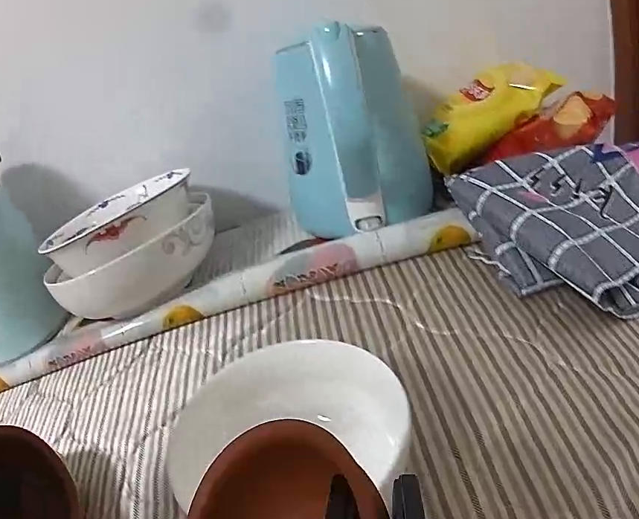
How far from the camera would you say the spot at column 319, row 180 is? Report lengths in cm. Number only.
41.7
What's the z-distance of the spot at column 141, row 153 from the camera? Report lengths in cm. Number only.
51.3
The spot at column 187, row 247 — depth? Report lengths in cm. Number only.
40.7
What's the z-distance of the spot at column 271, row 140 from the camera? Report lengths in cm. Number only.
53.2
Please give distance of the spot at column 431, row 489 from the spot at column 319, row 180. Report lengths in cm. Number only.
28.7
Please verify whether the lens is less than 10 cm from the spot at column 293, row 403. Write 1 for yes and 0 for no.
0
